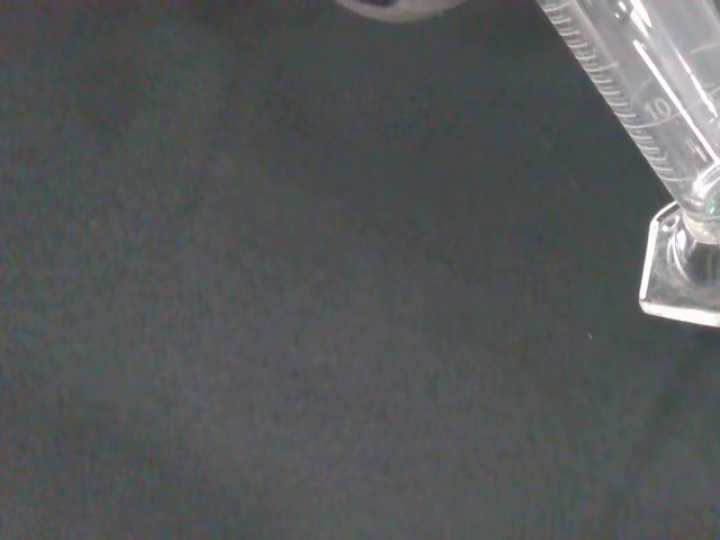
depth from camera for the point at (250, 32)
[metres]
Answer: 0.302 metres
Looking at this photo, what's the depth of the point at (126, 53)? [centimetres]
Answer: 30.9 centimetres
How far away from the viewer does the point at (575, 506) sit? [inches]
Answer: 12.2 inches
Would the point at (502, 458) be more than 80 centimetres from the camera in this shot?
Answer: No
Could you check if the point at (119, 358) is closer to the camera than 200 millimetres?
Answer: No
